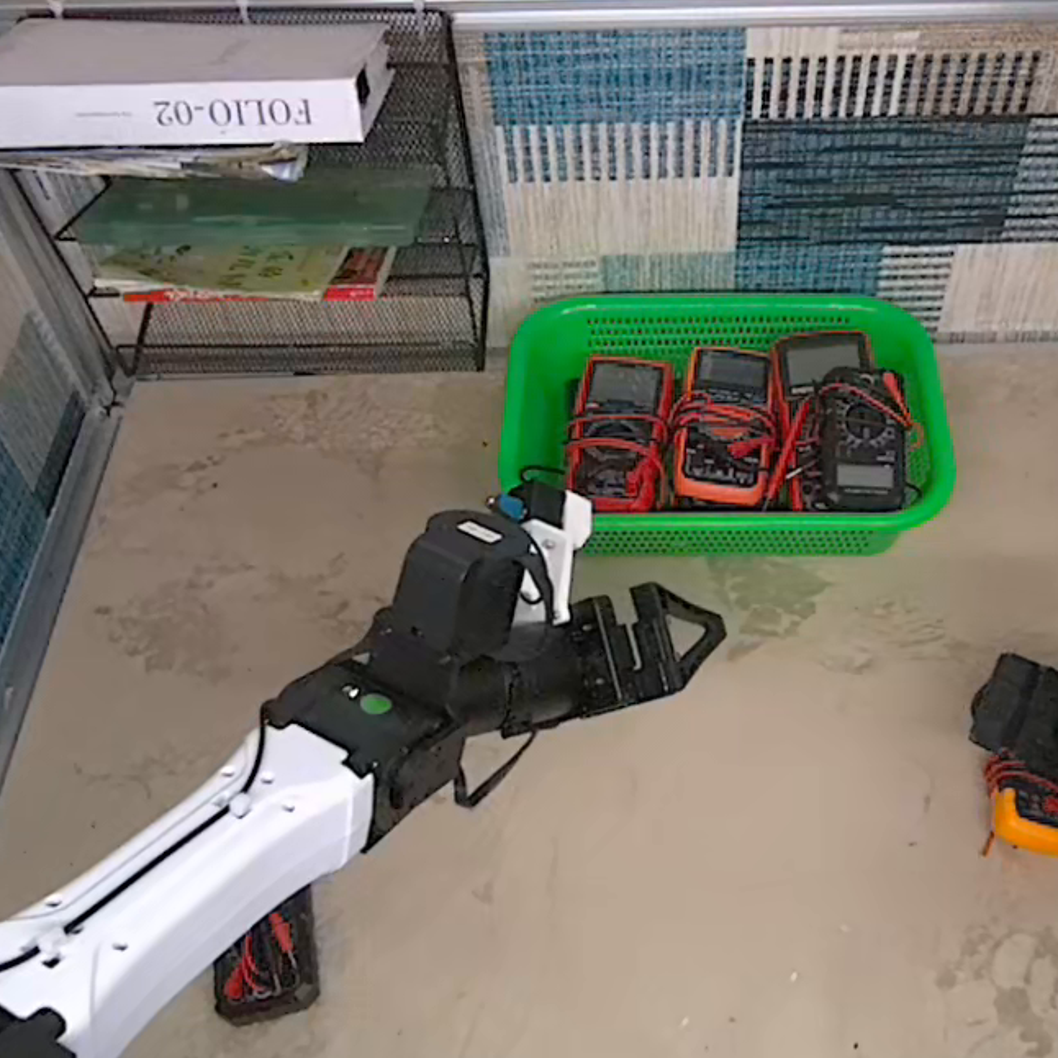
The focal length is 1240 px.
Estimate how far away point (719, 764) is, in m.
0.953
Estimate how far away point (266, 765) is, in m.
0.560
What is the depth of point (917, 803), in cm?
93.9
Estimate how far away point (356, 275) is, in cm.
102.4
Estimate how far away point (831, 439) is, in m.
1.008
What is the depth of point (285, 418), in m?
1.192
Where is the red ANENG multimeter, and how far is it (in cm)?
(811, 361), 108.5 cm
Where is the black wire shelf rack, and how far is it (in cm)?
(443, 298), 103.4 cm
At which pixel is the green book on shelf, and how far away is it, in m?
(190, 233), 0.964 m
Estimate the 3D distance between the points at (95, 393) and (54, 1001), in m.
0.929
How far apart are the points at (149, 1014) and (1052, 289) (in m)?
1.031
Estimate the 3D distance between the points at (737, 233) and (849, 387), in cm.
23.8
